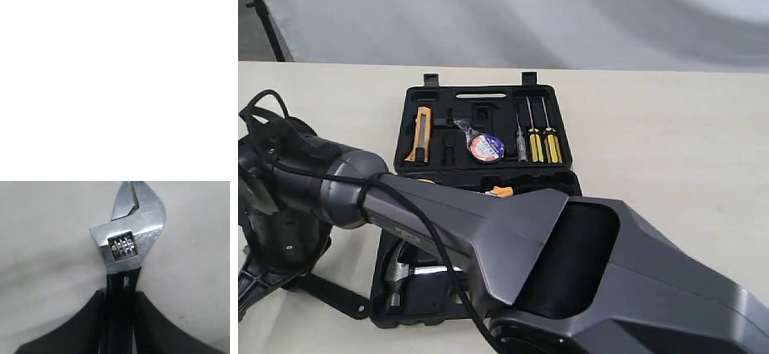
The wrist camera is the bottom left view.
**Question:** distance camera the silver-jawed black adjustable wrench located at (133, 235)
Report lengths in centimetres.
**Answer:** Looks like 11.3 centimetres.

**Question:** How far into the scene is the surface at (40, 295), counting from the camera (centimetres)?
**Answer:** About 12.2 centimetres from the camera.

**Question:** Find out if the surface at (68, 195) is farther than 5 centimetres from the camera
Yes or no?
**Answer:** Yes

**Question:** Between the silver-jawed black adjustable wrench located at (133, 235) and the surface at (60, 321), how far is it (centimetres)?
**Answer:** About 7.6 centimetres apart.

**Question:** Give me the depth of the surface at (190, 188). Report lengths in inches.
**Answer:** 4.6 inches from the camera.

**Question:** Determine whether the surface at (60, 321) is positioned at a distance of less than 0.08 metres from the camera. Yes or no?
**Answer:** No

